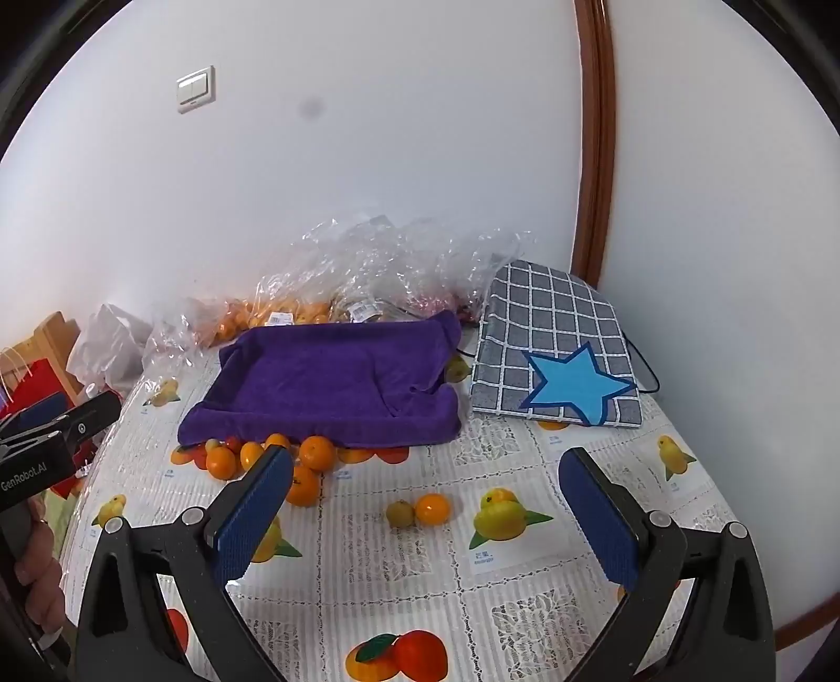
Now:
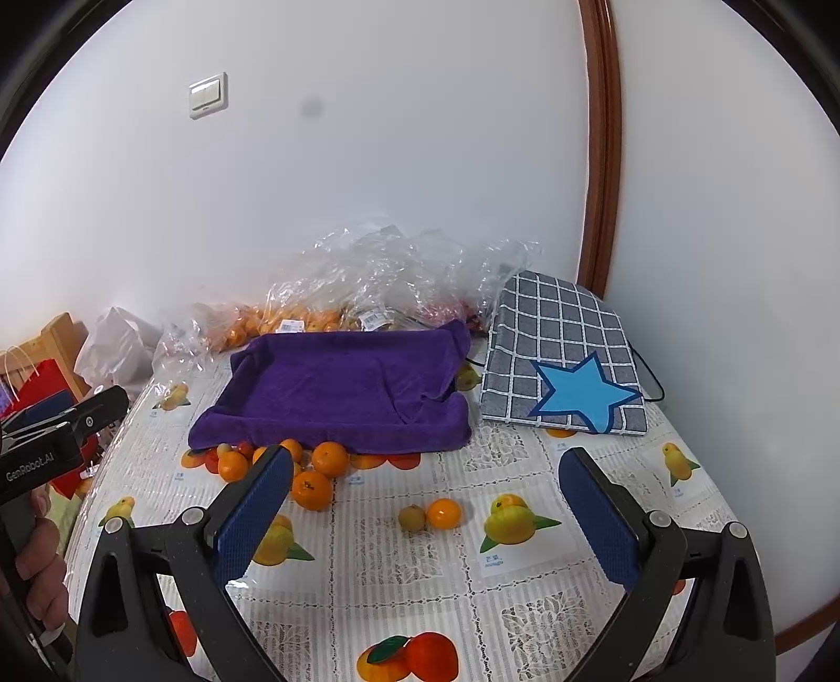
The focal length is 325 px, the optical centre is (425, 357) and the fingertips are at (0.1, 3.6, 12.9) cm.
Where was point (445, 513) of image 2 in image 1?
[433, 508]
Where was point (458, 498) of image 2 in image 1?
[447, 492]
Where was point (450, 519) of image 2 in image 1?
[438, 514]
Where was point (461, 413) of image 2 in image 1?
[451, 405]
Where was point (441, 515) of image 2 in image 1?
[429, 510]
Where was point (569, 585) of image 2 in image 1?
[561, 582]
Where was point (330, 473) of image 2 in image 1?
[317, 468]
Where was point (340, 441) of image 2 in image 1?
[328, 435]
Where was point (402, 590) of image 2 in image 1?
[391, 587]
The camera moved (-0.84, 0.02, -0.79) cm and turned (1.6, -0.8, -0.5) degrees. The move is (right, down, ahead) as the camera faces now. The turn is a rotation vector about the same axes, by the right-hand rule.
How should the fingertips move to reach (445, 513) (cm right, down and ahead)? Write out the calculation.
Same point in image 1: (433, 508)
Lens distortion: small
Corrected for the turn = (433, 508) rotated by (-1.6, 0.8, 0.5) degrees = (436, 519)
Disparity in x = 436 - 445 = -9 px, too small to triangulate
Depth ~ 27.8 cm
Right of the camera ~ 1.8 cm
Down from the camera ~ 14.6 cm
From the fingertips = (right, down, depth) - fingertips = (1.8, 14.6, 27.8) - (0.1, 3.6, 12.9) = (1.7, 11.0, 14.9) cm
Is that point where the fingertips would close? no
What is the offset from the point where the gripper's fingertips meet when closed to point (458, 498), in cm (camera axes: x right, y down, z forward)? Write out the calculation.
Same point in image 1: (447, 492)
Lens distortion: small
Corrected for the turn = (447, 492) rotated by (-1.6, 0.8, 0.5) degrees = (451, 503)
Disparity in x = 451 - 458 = -7 px, too small to triangulate
Depth ~ 31.7 cm
Right of the camera ~ 3.4 cm
Down from the camera ~ 14.8 cm
From the fingertips = (right, down, depth) - fingertips = (3.4, 14.8, 31.7) - (0.1, 3.6, 12.9) = (3.3, 11.2, 18.8) cm
Is that point where the fingertips would close? no
